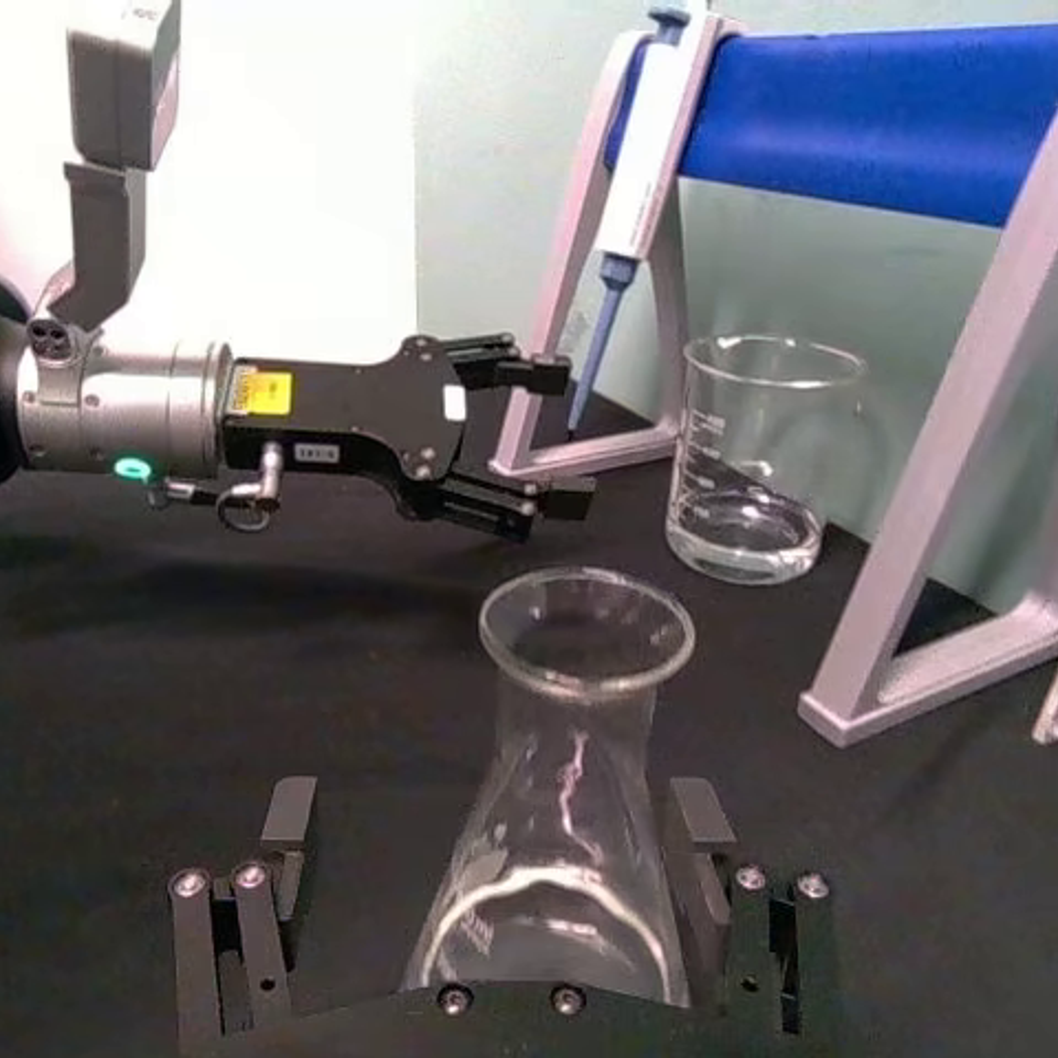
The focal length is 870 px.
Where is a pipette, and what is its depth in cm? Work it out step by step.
Location: (662, 111)
Edge pixels: (603, 216), (654, 228)
Span in the image = √((654 - 603)² + (228 - 216)²) = 52 px
Actual span ≈ 2.8 cm
Distance = focal length × actual span / span in the image = 870 × 2.8 / 52 = 46.8 cm
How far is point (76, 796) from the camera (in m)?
0.33
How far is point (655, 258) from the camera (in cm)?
56.0
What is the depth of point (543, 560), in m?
0.50
